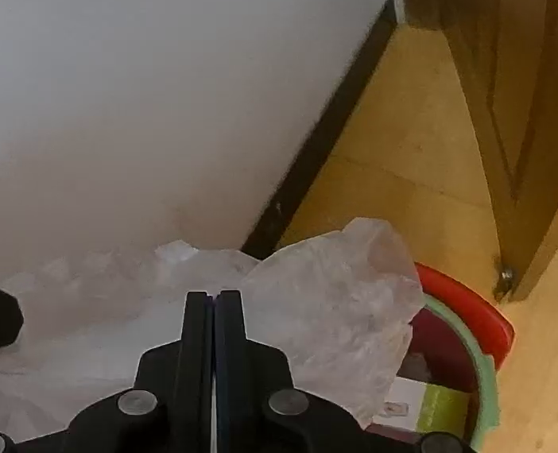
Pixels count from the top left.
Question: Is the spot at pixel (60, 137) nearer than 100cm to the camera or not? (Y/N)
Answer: Y.

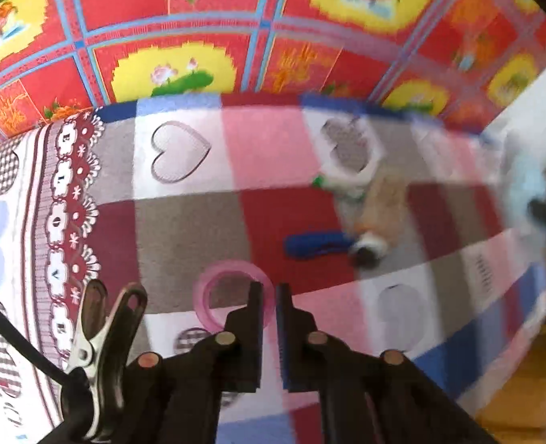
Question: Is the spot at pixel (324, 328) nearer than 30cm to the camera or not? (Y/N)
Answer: Y.

